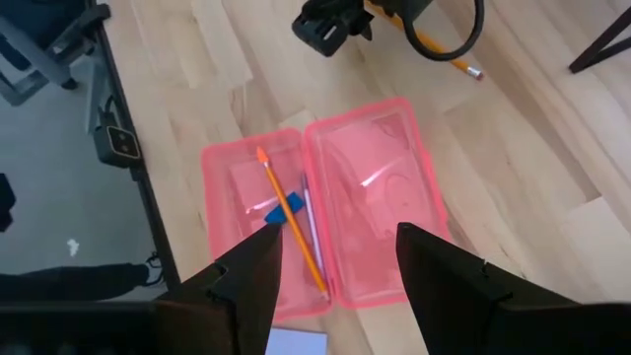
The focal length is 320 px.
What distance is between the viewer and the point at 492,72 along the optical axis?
36.1cm

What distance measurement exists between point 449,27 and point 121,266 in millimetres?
1469

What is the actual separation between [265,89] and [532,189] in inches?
13.26

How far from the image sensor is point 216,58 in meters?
0.456

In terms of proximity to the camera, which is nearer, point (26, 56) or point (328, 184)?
point (328, 184)

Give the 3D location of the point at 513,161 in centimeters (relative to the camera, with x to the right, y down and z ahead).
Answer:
(21.7, -2.0, 34.1)

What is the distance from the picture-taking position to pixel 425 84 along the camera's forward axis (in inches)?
14.86

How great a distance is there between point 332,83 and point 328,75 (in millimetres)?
13

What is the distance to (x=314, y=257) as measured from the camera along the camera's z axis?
1.228 ft

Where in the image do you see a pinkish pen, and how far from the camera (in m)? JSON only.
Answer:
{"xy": [313, 232], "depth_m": 0.378}

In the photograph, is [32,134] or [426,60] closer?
[426,60]

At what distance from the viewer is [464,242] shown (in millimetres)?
340

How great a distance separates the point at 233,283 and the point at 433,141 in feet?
1.132

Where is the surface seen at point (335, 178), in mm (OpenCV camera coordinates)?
(28, -1, 384)

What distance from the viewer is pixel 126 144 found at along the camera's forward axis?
0.435m

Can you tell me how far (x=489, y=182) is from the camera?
344mm

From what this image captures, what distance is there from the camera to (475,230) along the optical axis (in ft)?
1.113

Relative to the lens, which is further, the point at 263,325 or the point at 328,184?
the point at 328,184

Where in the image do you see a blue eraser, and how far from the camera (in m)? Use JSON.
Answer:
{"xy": [278, 211], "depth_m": 0.382}
